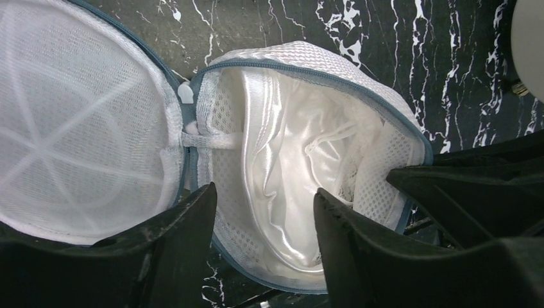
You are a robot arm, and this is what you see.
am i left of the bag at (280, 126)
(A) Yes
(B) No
(A)
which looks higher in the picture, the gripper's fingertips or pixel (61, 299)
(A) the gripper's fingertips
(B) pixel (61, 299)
(A)
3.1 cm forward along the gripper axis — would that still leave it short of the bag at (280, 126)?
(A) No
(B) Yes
(B)
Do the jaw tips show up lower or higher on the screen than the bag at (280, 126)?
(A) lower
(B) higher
(A)
